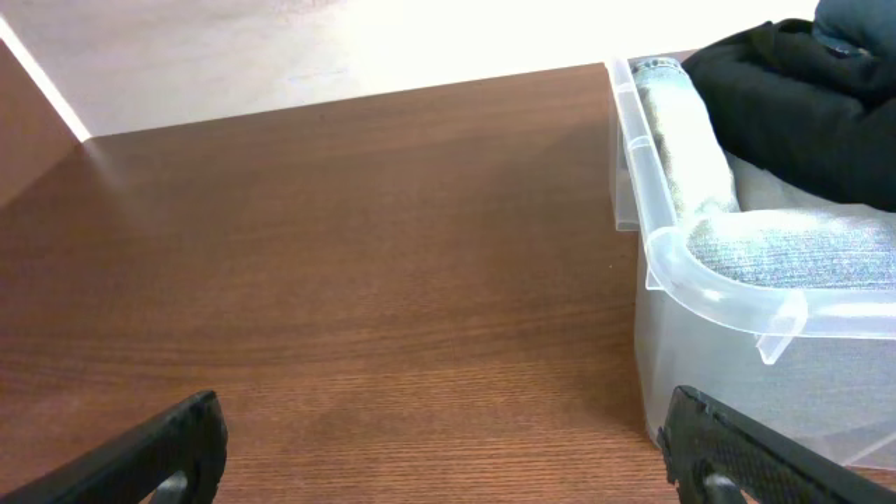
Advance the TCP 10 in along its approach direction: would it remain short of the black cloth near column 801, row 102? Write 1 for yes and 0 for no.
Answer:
0
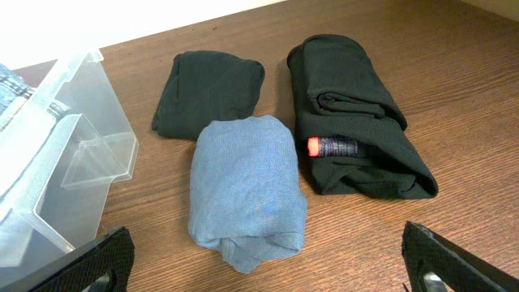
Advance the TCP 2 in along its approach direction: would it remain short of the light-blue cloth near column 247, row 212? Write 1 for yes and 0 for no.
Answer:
1
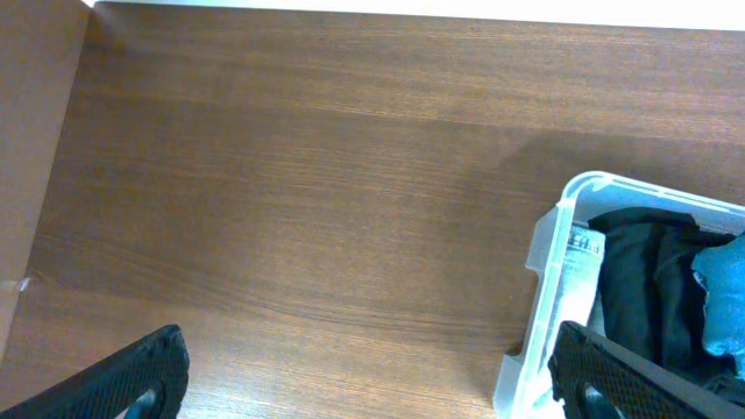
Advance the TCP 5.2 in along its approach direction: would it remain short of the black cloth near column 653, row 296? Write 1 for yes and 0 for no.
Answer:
1
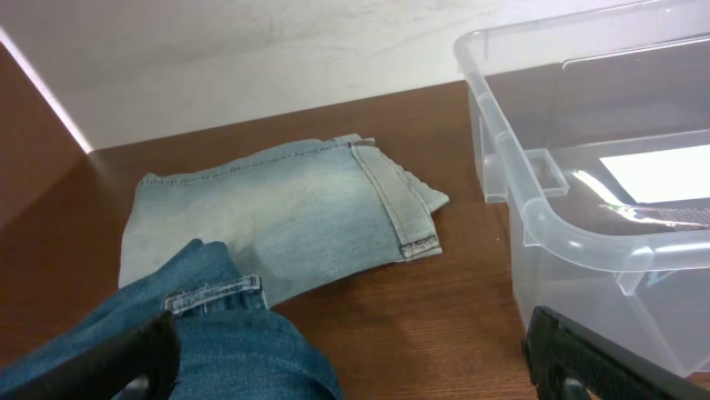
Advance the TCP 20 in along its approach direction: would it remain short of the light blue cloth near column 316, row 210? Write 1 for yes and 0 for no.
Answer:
0
